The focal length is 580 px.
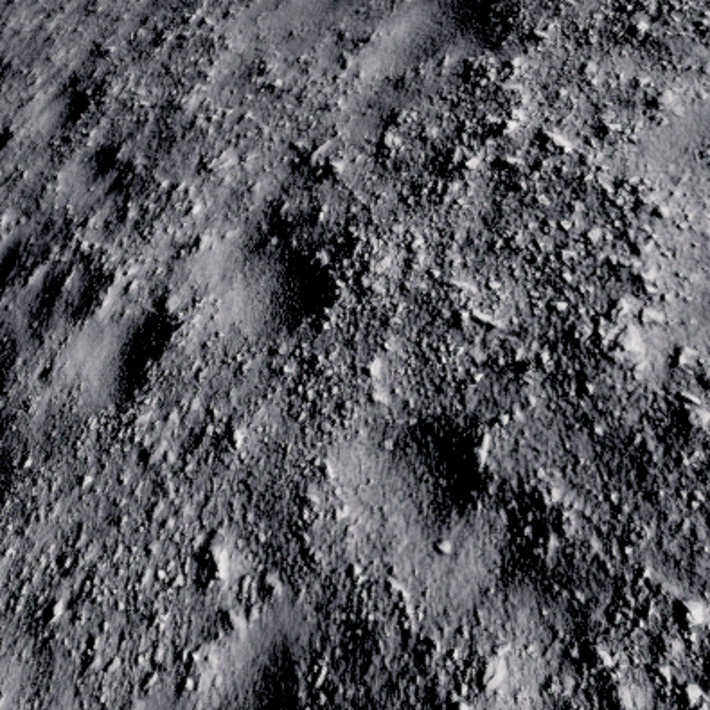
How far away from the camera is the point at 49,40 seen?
7.31m

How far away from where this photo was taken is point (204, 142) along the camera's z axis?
4.40 m

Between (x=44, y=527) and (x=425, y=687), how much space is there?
2.13 m

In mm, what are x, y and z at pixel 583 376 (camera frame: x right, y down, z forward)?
(892, 86, 2155)

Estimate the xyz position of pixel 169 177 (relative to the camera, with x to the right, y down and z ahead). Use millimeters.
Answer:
(-1309, -1275, 4349)

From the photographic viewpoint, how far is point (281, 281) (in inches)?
126

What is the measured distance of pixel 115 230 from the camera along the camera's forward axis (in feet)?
14.0

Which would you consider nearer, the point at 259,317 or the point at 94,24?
the point at 259,317

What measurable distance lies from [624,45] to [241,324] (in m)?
2.54

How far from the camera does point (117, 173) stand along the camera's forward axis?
4725 mm

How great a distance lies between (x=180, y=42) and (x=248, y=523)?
16.1 ft

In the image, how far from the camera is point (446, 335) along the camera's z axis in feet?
8.32

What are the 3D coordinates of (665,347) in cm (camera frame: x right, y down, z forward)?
(118, -3, 207)

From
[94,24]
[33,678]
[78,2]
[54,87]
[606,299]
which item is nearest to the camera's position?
[606,299]

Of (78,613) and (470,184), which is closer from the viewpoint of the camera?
(78,613)

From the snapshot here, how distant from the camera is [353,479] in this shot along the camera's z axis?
236 centimetres

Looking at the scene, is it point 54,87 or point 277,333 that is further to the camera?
point 54,87

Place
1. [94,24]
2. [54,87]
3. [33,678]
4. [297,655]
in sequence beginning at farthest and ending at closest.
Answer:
[94,24] → [54,87] → [33,678] → [297,655]

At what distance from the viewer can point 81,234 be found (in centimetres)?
445

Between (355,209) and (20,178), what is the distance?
377cm

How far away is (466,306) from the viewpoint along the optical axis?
8.44 feet

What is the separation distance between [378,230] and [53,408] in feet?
6.99

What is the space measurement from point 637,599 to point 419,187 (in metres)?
2.25
